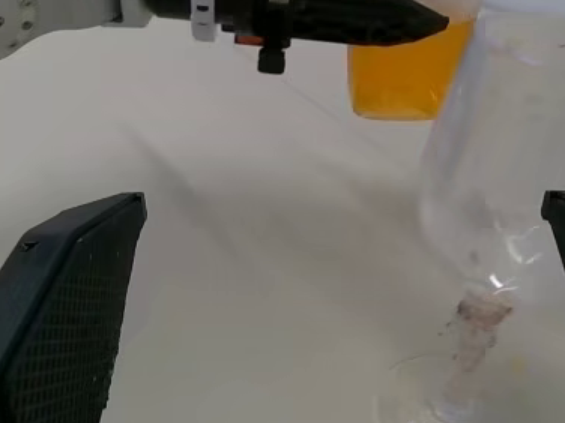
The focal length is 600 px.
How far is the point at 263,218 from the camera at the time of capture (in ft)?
1.266

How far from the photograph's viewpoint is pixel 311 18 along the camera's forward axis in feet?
0.854

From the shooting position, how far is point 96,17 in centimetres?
26.9

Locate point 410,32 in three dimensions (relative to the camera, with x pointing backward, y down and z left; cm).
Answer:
(-26.2, -8.2, -5.8)

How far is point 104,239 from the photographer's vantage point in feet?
0.276

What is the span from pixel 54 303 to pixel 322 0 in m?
0.219

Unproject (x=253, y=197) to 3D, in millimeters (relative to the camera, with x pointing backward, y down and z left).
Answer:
(-403, -10, 20)

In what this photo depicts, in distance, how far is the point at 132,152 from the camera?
43.1cm

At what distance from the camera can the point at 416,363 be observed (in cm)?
29.8

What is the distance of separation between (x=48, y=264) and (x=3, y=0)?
21.5 cm

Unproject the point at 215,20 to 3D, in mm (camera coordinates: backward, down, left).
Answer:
(-268, -89, 31)

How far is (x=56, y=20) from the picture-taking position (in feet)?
0.853

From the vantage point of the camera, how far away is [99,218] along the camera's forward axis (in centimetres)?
8.6

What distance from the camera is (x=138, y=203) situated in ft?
0.329

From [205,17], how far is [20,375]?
8.98 inches

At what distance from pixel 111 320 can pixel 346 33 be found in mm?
210
